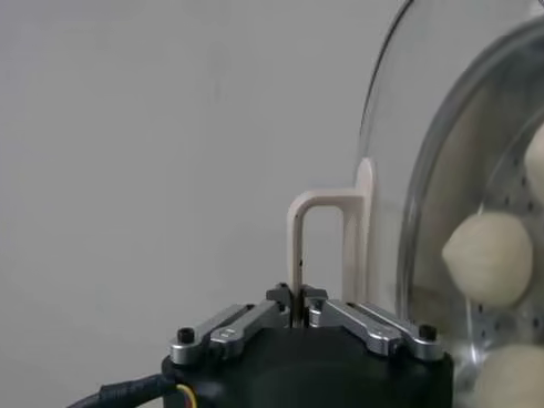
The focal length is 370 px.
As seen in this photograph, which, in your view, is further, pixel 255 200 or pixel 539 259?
pixel 255 200

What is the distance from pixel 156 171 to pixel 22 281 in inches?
10.32

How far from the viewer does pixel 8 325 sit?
0.545 m

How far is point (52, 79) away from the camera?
0.503m

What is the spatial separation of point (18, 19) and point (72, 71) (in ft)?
0.332

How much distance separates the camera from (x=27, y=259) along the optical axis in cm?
53.2

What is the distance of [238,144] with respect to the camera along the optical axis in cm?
50.4

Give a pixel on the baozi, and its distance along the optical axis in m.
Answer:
[489,254], 0.275 m

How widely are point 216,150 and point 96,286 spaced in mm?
272

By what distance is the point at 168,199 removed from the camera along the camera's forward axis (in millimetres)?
517

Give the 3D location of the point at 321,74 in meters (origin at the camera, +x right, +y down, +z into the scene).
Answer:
(0.067, -0.172, 0.487)

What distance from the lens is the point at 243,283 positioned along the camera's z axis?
53.3 cm

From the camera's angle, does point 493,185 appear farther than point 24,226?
No

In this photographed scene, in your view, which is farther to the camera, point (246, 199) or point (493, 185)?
point (246, 199)

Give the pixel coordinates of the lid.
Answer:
(439, 133)

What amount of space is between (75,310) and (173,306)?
14.7 centimetres

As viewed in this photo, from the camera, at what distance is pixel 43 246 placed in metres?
0.529

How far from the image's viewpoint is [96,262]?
53.5 centimetres

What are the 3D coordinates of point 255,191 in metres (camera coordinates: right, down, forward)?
(-0.023, -0.018, 0.512)
